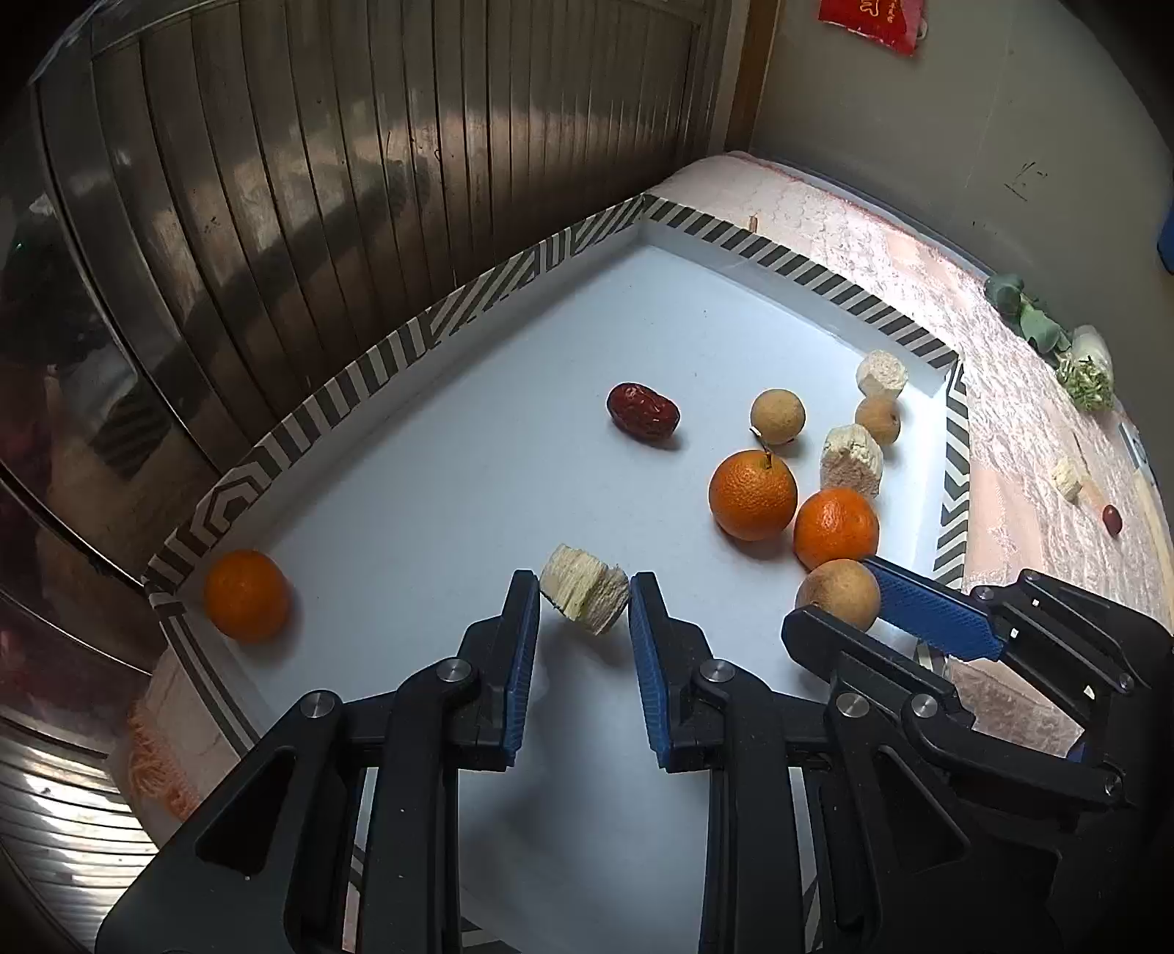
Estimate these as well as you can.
(1) Which way would a fan aimed from the brown round fruit seen at <841, 588> at the red date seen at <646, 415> push the air, right or left as seen by the camera?
Solution: Left
(2) Suppose a gust pushed the red date leftward in the camera's view. Would that bring it nearer to the brown round fruit seen at <841, 588> side to side?
Solution: No
(3) If y coordinates were measured upward from the bottom edge of the photo, which of the red date or the brown round fruit seen at <841, 588> would have the larger y?
Solution: The red date
